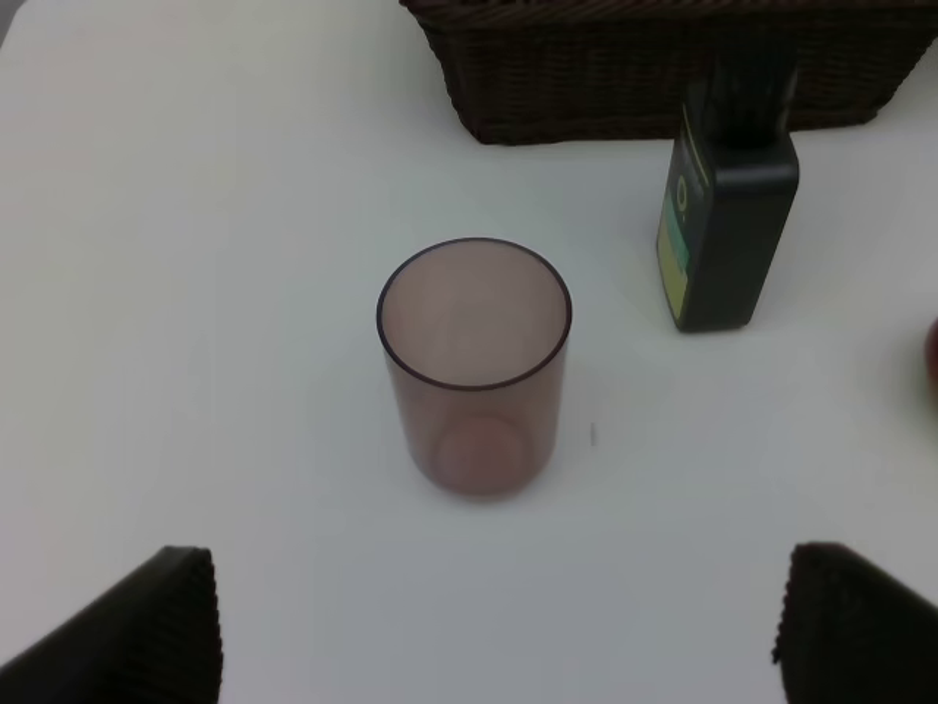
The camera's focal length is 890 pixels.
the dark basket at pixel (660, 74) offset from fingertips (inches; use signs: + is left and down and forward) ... (-3.8, -1.1, +15.8)
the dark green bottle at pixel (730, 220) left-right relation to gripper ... right
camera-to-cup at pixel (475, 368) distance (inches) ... 14.7
